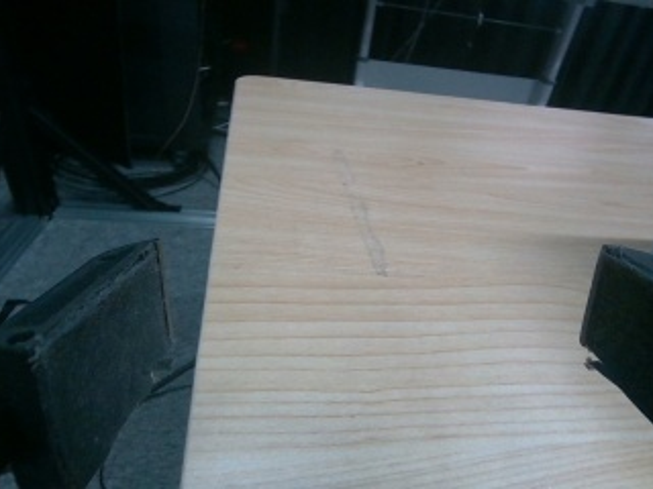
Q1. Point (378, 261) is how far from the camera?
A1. 9.6 inches

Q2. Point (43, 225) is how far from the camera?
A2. 48.8 inches

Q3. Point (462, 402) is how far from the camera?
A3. 6.9 inches

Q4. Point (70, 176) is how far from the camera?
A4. 55.9 inches

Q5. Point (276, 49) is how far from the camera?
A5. 67.7 inches

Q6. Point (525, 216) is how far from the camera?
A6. 12.0 inches

